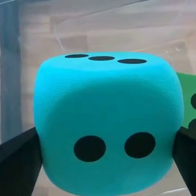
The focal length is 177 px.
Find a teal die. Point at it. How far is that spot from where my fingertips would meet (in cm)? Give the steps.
Where the fingertips would meet: pixel (108, 130), depth ≈ 11.0 cm
Teal die: pixel (104, 122), depth ≈ 8.3 cm
Forward = object depth − fingertip depth = 8.3 − 11.0 = -2.7 cm
Right of the fingertips ≈ -0.4 cm
Down from the fingertips ≈ -0.8 cm
Total distance = √(forward² + right² + down²) = √((-2.7)² + (-0.4)² + (-0.8)²) = 2.8 cm
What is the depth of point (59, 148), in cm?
8.6
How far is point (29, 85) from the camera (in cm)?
26.1
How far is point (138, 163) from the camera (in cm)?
9.1
